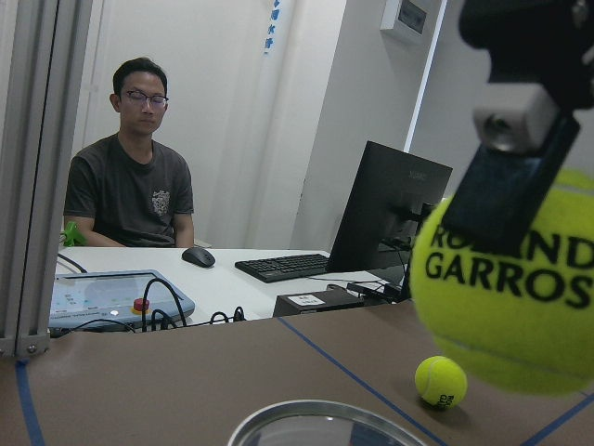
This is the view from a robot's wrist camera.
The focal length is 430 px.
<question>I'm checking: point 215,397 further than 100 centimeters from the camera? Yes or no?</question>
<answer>no</answer>
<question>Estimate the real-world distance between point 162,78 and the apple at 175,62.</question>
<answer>I'd need a view that shows the apple, and this one doesn't.</answer>
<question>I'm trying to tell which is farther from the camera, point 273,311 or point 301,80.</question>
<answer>point 301,80</answer>
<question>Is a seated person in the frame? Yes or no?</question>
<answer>yes</answer>
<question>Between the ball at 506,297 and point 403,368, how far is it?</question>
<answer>56 centimeters</answer>
